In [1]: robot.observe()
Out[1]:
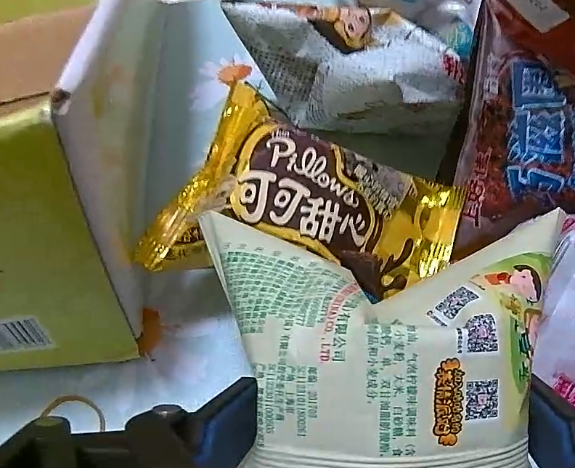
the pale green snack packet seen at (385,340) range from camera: 11.9 centimetres.
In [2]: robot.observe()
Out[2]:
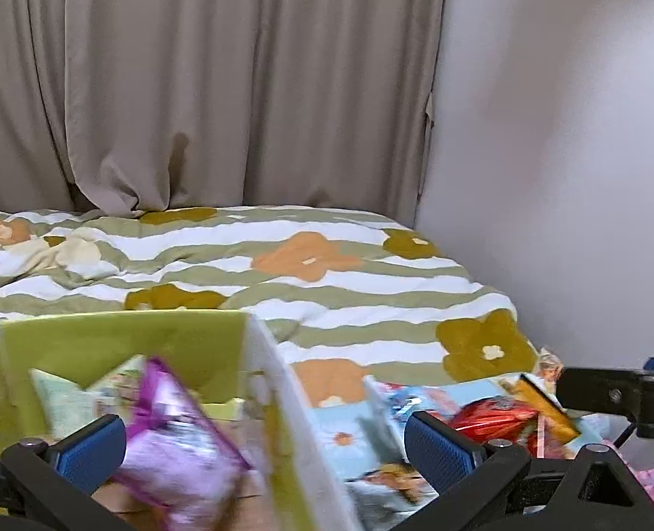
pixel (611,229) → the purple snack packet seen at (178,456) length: 107.0 centimetres.
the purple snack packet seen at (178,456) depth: 27.0 centimetres.
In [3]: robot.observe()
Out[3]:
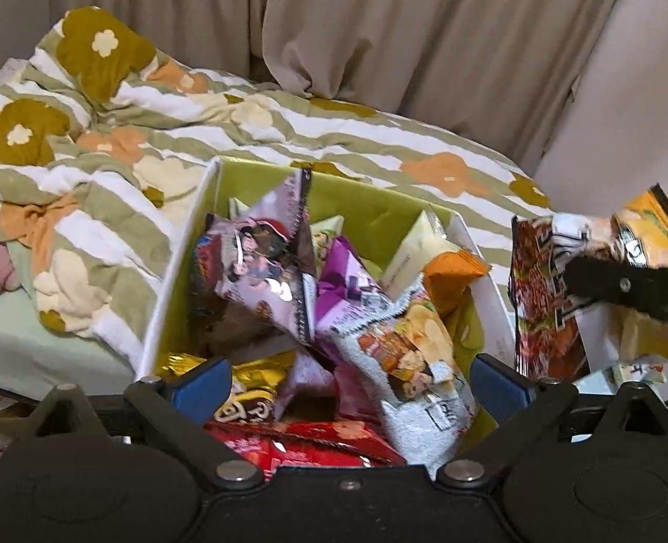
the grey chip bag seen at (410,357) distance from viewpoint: 21.3 centimetres.
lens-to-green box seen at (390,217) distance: 37.2 centimetres.
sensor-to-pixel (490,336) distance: 29.2 centimetres.
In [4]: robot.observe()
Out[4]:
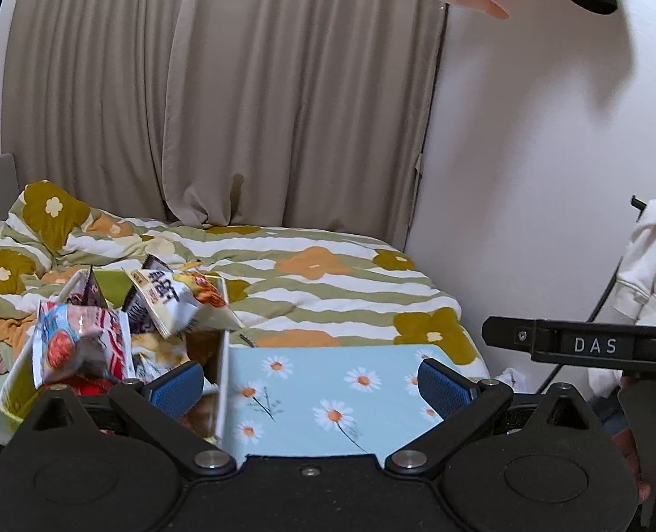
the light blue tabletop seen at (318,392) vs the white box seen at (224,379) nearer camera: The white box.
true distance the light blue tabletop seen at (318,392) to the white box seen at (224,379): 20.0 centimetres.
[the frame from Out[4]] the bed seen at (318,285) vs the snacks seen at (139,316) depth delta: 74.6 centimetres.
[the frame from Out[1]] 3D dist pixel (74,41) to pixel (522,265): 31.6 centimetres.
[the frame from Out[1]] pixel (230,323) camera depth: 21.1 centimetres.
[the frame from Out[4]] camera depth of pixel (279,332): 87.2 centimetres.
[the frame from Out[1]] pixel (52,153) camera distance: 11.9 centimetres.
